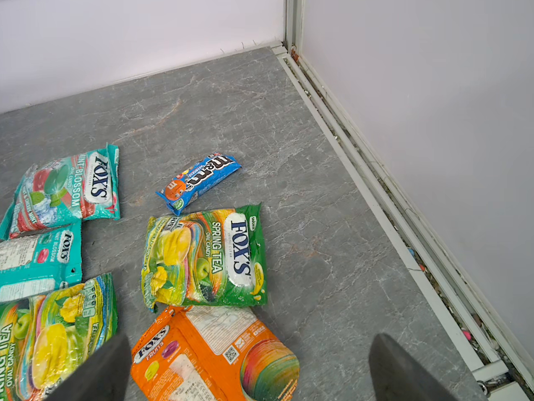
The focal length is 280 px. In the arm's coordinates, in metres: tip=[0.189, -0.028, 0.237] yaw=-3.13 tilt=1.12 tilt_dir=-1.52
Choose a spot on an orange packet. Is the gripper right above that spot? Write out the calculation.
Orange packet: pixel (212, 378)
Where the gripper would land: (266, 392)
Gap right in the picture ≈ -0.048 m
Gap up in the picture ≈ 0.010 m
Picture right, in the arm's axes = (cos(yaw), sin(yaw)) = (cos(-3.13), sin(-3.13)) = (-1.000, -0.012)
Picture up, in the arm's axes = (-sin(yaw), cos(yaw)) = (0.012, -1.000)
Move = gap right × picture right + gap up × picture up = -0.048 × (-1.000, -0.012) + 0.010 × (0.012, -1.000) = (0.048, -0.009) m
Goal = tip + move = (0.189, -0.028) + (0.048, -0.009) = (0.237, -0.037) m
Length of the move = √(0.048² + (-0.009)²) = 0.049 m
Lined up (within 0.02 m)? 0.049 ≥ 0.02, so no
